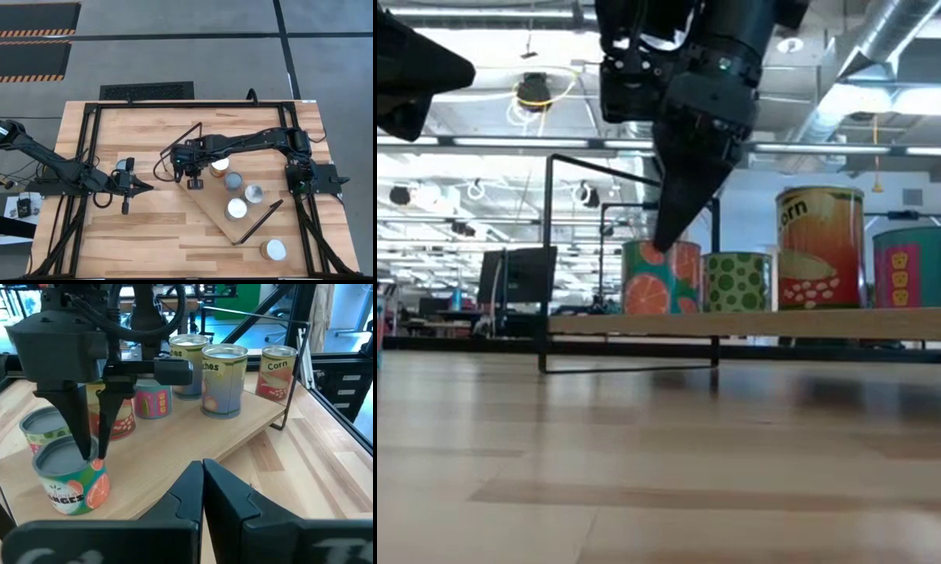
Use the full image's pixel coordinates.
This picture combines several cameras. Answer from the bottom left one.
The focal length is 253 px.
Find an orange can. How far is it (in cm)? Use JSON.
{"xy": [70, 477], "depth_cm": 22.8}
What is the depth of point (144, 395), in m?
0.38
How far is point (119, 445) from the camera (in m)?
0.35
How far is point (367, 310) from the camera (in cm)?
314.9
